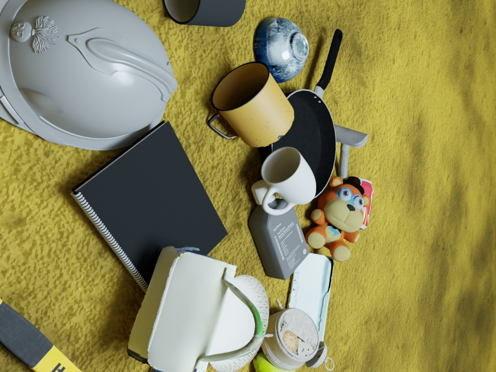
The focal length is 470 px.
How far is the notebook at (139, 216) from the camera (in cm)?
63.2
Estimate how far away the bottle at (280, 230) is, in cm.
83.4
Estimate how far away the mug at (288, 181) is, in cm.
77.7
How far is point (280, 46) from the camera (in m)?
0.794
